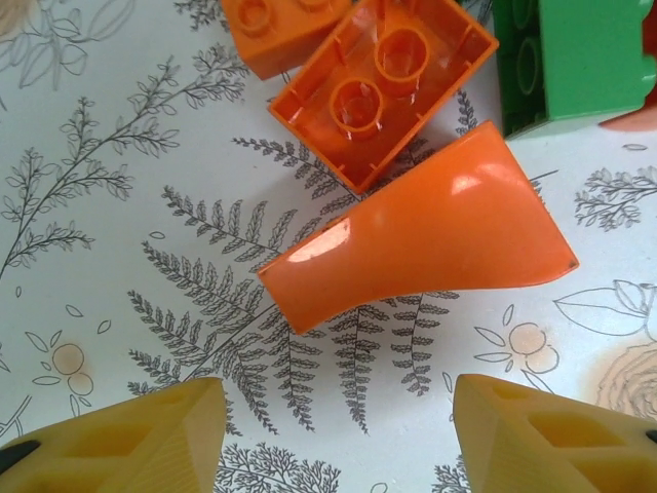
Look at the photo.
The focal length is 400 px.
> Hey, the gripper's getting a bit close to the green brick at (575, 62) — which way should it scoot sideways to back off?
left
> As pictured, is the orange brick at (380, 86) to the left or the right of the gripper fingers?
right
> Would the fingertips end up short of the green brick at (575, 62) if the gripper moved forward exactly 0.4 inches? True or false?
true
